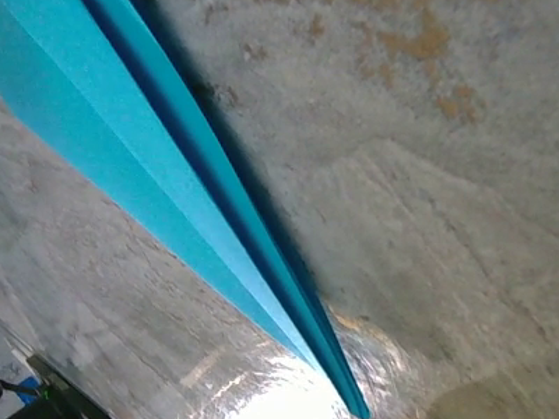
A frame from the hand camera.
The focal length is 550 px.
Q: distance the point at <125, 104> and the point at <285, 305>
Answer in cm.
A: 4.8 centimetres
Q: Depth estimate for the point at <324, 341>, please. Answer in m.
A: 0.092 metres
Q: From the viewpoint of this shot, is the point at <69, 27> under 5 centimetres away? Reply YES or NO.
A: NO
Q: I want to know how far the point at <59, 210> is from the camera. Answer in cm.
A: 19.3 centimetres
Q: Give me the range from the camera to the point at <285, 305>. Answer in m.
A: 0.095 metres
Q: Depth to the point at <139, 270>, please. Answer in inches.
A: 6.3 inches
